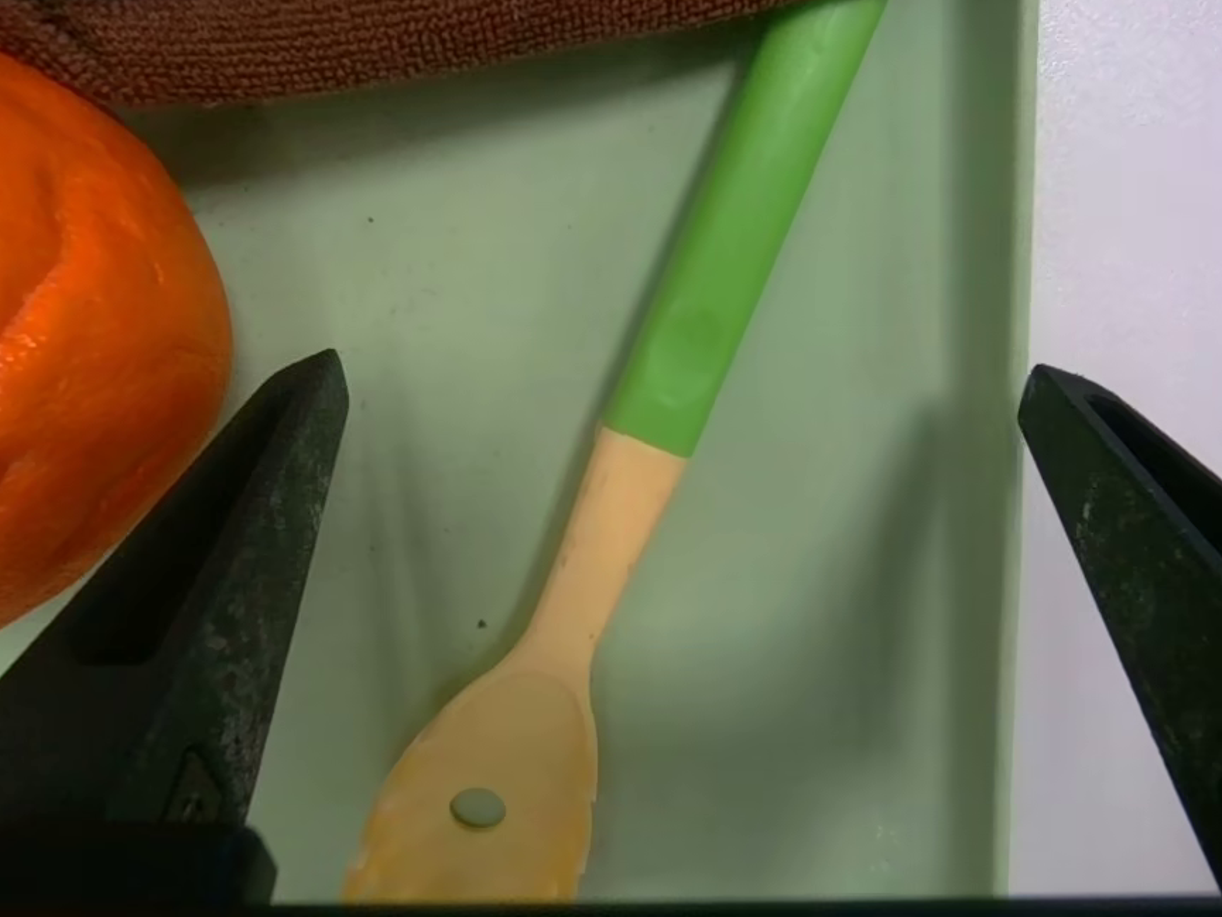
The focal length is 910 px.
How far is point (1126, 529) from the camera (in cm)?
9.8
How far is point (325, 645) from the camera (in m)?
0.16
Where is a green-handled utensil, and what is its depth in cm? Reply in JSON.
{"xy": [476, 834], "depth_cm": 15.2}
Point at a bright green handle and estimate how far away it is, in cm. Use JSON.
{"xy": [815, 43], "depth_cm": 12.3}
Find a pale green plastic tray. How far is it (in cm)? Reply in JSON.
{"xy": [438, 215], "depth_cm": 14.0}
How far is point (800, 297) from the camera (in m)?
0.14
